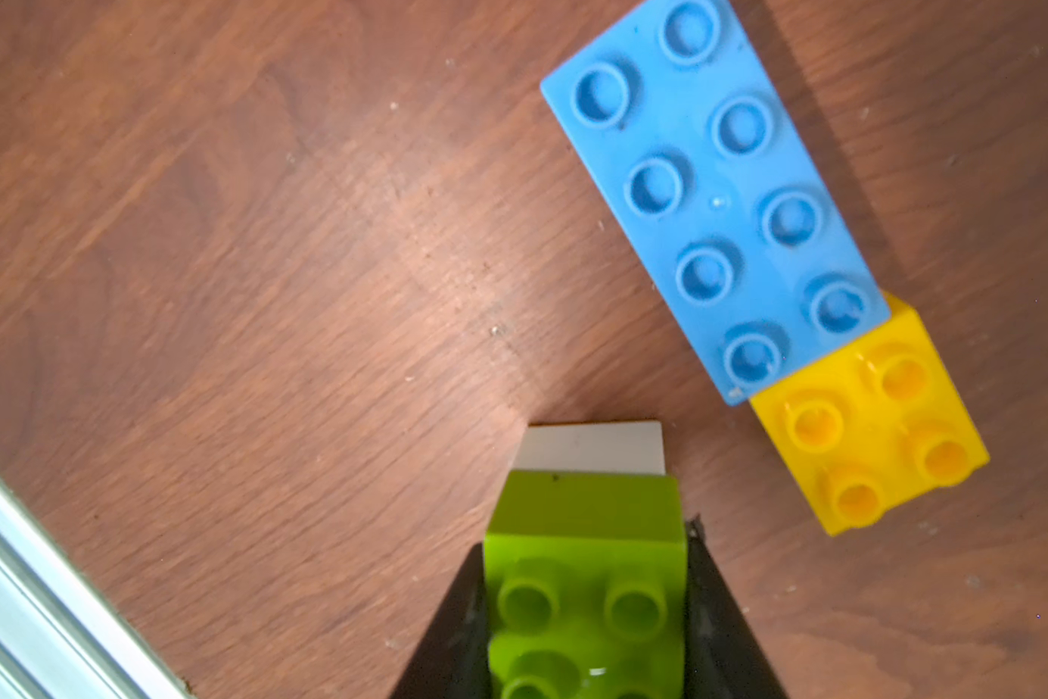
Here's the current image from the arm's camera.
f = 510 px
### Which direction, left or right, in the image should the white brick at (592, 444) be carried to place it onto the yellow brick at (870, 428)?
Right.

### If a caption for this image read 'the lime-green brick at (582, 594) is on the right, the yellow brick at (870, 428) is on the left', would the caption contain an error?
Yes.

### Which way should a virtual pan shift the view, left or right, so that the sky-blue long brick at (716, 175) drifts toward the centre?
Right.

